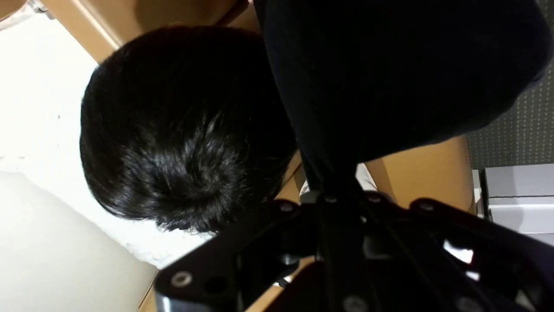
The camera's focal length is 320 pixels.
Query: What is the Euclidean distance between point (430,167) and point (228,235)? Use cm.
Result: 132.8 cm.
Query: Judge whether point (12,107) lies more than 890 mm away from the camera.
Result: Yes.
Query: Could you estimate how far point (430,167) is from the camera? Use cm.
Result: 127.6 cm.
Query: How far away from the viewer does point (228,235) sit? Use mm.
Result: 104 mm.
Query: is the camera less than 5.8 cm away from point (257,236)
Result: No.
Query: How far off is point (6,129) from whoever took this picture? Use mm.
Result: 1485 mm.
